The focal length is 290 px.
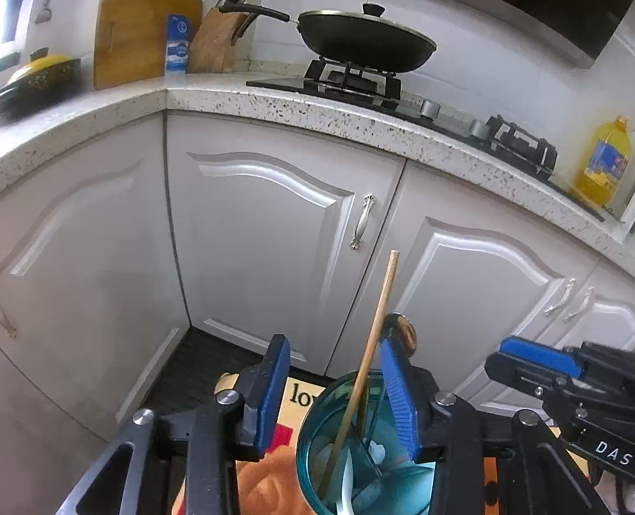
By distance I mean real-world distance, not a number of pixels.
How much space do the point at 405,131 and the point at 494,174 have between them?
14.3 centimetres

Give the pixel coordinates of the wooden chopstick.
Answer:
(371,349)

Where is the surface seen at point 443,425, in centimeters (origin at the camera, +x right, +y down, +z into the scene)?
(3.4, 4.5, 6.2)

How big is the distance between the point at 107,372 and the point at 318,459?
0.556 metres

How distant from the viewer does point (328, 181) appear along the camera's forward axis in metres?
0.456

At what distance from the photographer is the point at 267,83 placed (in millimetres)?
445

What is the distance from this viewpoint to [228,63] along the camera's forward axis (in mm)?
697

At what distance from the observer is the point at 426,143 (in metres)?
0.357

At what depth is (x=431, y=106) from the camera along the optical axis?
1.397 ft

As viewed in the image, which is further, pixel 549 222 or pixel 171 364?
pixel 171 364

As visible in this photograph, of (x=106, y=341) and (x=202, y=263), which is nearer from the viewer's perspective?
(x=106, y=341)

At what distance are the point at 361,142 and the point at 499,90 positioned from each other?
716 millimetres

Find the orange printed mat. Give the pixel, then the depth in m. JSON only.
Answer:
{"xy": [263, 499], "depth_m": 0.207}

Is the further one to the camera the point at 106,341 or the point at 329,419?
the point at 106,341

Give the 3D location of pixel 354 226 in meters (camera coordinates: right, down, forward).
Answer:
(0.063, -0.053, 0.492)

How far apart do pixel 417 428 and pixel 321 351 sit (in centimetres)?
70.4

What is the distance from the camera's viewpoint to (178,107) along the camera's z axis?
1.363ft

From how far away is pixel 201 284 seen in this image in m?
0.710

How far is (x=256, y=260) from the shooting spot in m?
0.602
